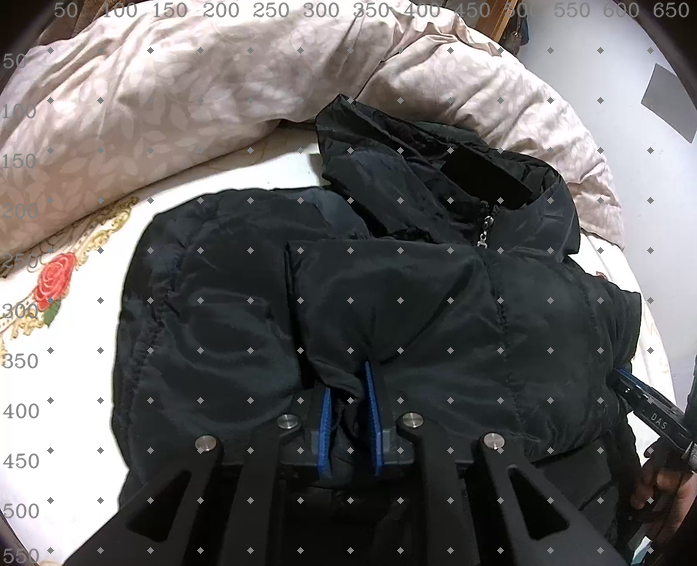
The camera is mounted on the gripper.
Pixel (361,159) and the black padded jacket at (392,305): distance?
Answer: 135mm.
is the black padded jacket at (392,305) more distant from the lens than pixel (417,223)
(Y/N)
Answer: N.
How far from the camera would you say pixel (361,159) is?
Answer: 191mm.
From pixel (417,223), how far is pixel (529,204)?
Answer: 144mm.
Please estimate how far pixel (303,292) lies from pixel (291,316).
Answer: 12mm.
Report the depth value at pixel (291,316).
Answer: 113mm.
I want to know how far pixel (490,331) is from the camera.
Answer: 120mm.
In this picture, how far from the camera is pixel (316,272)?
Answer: 117mm.
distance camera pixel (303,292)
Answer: 113mm.
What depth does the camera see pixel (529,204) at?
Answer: 214mm.
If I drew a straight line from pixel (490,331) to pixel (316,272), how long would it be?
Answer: 90mm.
